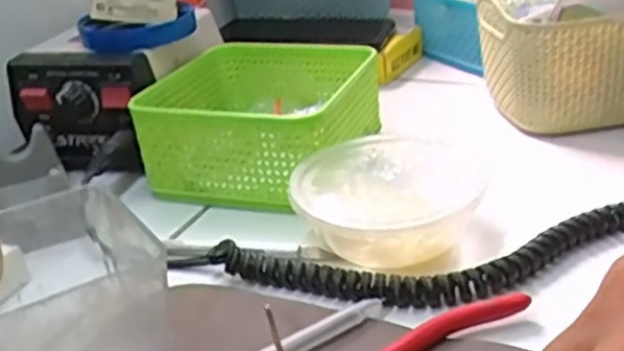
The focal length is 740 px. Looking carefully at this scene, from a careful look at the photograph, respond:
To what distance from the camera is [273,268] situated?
1.256 feet

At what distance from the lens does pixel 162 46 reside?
50.9cm

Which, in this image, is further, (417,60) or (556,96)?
(417,60)

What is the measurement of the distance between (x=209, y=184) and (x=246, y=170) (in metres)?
0.03

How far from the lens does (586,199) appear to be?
1.726 ft

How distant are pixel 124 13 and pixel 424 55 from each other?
297 millimetres

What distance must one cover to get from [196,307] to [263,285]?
3.5cm

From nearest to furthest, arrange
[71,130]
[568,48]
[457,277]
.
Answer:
[457,277] → [568,48] → [71,130]

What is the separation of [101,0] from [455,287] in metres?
0.30

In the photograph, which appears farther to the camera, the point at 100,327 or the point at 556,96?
the point at 556,96

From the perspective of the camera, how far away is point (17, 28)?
0.60 metres

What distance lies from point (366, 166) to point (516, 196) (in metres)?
0.20

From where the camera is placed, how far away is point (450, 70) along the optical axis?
2.108ft

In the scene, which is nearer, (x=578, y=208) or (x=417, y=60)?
(x=578, y=208)

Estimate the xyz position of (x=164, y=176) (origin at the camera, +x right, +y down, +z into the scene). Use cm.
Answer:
(-9.2, 0.0, 47.6)

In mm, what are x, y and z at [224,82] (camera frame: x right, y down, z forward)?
(-65, -70, 566)

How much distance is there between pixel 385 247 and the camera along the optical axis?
365mm

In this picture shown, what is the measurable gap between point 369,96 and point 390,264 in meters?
0.16

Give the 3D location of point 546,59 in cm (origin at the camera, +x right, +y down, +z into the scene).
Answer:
(15.2, -7.5, 47.2)

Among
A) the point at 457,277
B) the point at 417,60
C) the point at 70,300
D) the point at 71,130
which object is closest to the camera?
the point at 70,300

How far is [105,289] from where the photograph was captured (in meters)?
0.30

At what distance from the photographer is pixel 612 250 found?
15.08 inches

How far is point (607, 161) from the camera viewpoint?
0.48 m
